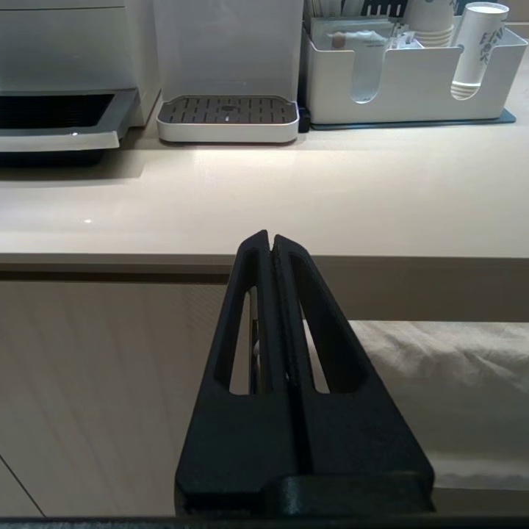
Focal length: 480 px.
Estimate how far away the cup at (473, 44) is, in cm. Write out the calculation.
True size ≈ 4.7 cm
Edges: (456, 39), (492, 50)
Size in pixels = sqrt((492 - 456)^2 + (50 - 39)^2) = 38 px
Distance = focal length * true size / size in pixels = 480 * 4.7 / 38 = 59.4 cm
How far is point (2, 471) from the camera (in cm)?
81.4
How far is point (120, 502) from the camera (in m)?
0.88
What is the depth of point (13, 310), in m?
0.52
